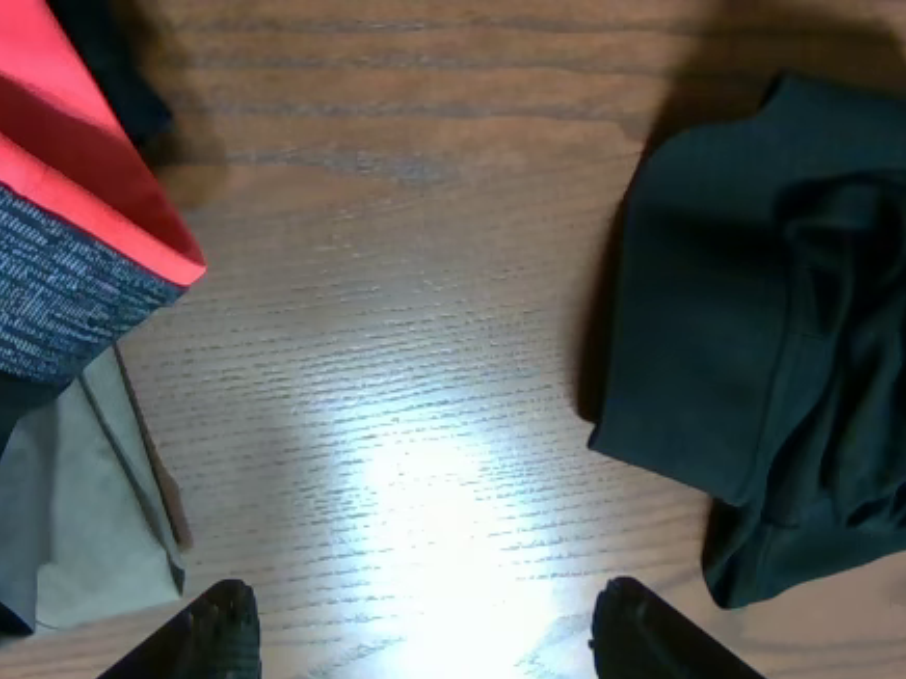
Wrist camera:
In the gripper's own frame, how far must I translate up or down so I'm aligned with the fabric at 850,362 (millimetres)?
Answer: 28 millimetres down
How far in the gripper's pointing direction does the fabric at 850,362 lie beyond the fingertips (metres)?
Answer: approx. 0.144 metres
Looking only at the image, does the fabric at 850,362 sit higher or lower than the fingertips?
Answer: higher
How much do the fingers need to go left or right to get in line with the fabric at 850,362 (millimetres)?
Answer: 150 millimetres to the right
